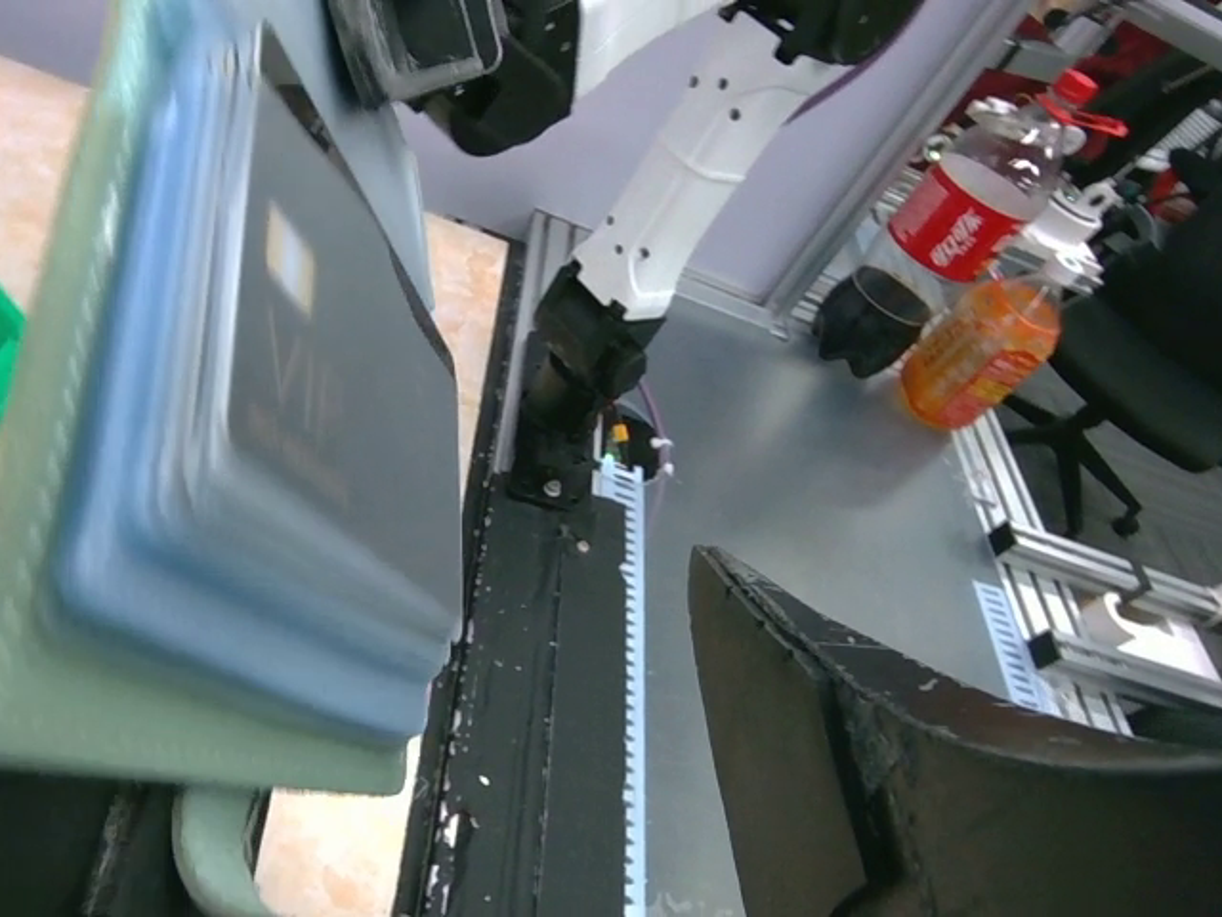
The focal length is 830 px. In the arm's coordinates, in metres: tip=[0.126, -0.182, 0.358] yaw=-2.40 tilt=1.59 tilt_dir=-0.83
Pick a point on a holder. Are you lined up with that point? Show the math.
Holder: at (149, 574)
Where the gripper would land if lowered straight down: below the picture
Gap right in the picture ≈ -0.044 m
Gap up in the picture ≈ -0.051 m (measured in the arm's xy plane; from this camera angle, the point appears above the landing spot)
Picture right, in the arm's axes = (cos(yaw), sin(yaw)) = (cos(-2.40), sin(-2.40)) = (-0.737, -0.675)
Picture up, in the arm's axes = (-sin(yaw), cos(yaw)) = (0.675, -0.737)
Move = gap right · picture right + gap up · picture up = -0.044 · (-0.737, -0.675) + (-0.051) · (0.675, -0.737) = (-0.002, 0.067) m
Target = tip + move = (0.126, -0.182) + (-0.002, 0.067) = (0.124, -0.115) m
Distance to move = √((-0.002)² + 0.067²) = 0.067 m
Lined up (within 0.02 m)? 0.067 ≥ 0.02, so no
